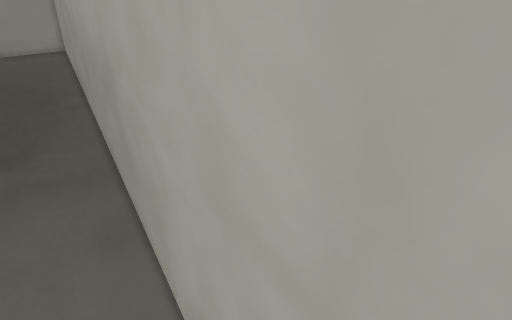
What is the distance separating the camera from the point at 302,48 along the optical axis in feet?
1.198

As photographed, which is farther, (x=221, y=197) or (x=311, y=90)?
(x=221, y=197)

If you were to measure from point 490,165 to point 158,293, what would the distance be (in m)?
1.436

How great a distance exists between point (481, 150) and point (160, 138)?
2.743ft

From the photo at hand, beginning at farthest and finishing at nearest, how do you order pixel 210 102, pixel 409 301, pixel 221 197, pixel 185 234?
pixel 185 234
pixel 221 197
pixel 210 102
pixel 409 301

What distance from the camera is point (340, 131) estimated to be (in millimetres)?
349

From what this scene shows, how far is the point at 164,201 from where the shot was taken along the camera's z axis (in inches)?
44.52

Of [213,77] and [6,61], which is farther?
[6,61]

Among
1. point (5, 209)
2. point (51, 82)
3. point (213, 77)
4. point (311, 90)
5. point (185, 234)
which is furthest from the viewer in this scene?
point (51, 82)

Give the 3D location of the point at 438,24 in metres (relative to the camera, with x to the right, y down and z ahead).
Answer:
(0.122, -0.091, 0.239)

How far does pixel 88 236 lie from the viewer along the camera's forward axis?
1605mm

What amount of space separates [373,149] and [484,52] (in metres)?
0.119

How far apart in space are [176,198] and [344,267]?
66.6 centimetres

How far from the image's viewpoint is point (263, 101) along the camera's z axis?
18.03 inches

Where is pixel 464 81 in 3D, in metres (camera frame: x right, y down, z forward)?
(0.137, -0.051, 0.234)

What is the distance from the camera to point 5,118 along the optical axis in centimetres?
214.0

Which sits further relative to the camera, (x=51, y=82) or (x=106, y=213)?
(x=51, y=82)

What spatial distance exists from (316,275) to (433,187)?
229 millimetres

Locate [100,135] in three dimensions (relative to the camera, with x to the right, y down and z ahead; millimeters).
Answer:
(-926, -146, 2131)

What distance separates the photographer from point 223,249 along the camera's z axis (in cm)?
75.1

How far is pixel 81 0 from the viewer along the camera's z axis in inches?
59.41

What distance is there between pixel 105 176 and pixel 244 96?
1.605 m

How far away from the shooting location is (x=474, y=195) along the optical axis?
0.817ft
